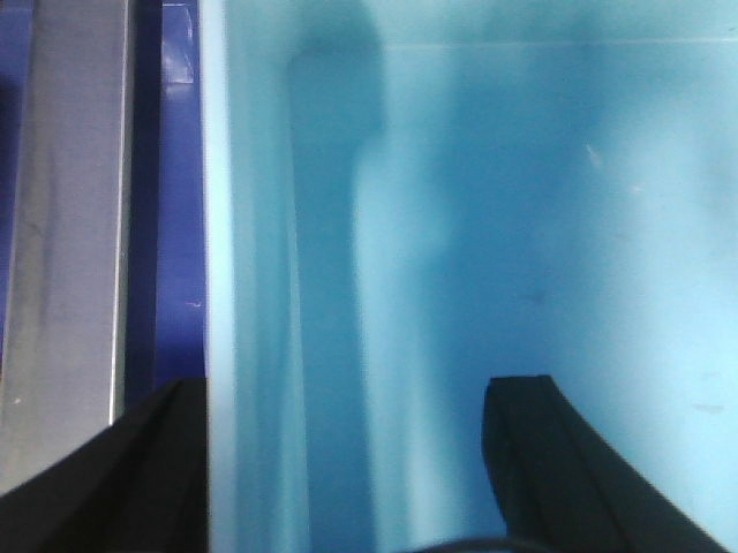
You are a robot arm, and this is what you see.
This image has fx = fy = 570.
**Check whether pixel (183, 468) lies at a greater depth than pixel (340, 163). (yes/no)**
No.

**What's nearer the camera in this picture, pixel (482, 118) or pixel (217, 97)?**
Pixel (217, 97).

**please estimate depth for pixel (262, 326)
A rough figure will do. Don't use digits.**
Five inches.

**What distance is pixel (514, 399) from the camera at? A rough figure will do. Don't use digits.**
Four inches.

